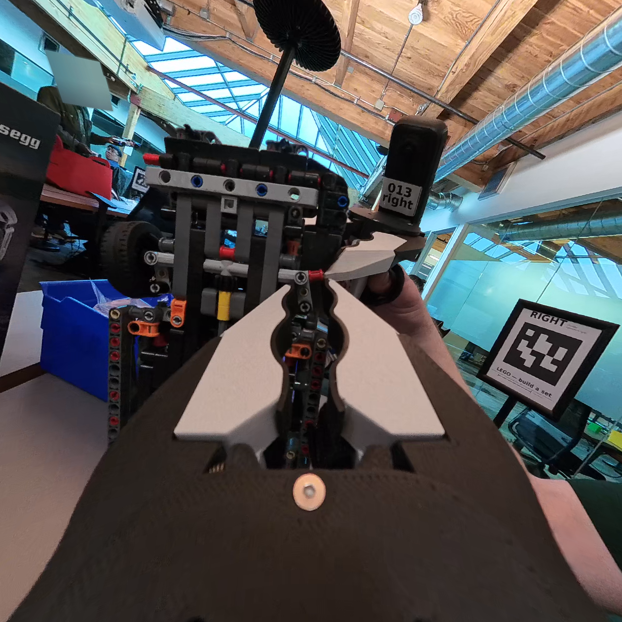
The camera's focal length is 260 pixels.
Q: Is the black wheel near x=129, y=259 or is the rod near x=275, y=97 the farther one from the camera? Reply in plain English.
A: That would be the rod.
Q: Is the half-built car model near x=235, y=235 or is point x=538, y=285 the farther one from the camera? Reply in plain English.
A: That would be point x=538, y=285.
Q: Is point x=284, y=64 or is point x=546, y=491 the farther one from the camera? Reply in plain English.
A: That would be point x=284, y=64.
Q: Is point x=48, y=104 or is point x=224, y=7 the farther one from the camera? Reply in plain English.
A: That would be point x=224, y=7.
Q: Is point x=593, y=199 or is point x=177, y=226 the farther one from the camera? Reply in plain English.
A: That would be point x=593, y=199.
